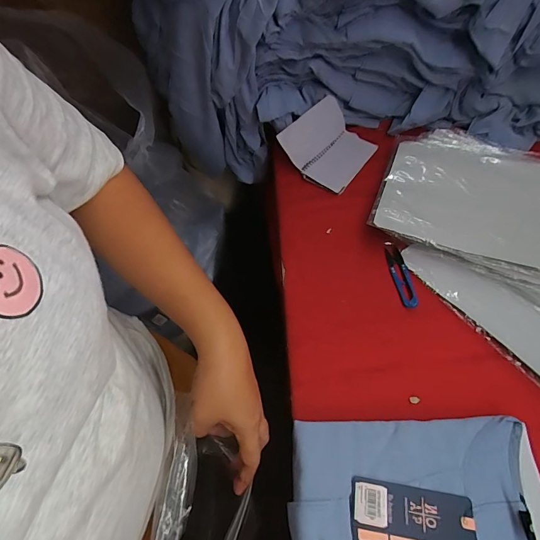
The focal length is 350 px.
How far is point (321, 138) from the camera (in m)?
0.614
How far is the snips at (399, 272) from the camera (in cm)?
53.0
